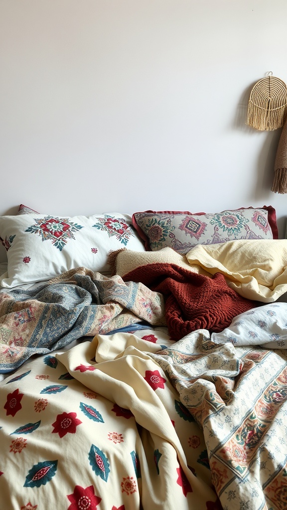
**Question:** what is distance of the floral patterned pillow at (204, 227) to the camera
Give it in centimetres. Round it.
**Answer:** ~289 centimetres

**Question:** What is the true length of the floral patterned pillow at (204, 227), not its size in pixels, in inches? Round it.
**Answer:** ~28 inches

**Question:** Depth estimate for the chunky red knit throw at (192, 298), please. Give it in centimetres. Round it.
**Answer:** ~224 centimetres

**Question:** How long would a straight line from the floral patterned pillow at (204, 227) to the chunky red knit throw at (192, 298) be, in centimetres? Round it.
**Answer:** ~73 centimetres

